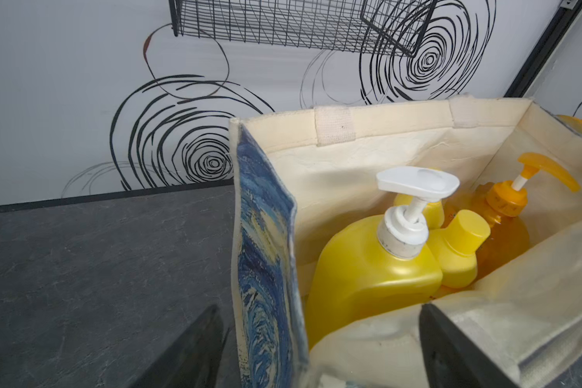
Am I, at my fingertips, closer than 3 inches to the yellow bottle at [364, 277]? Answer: no
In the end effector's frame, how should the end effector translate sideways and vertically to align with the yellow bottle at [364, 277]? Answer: 1.3 inches to the right, 2.9 inches down
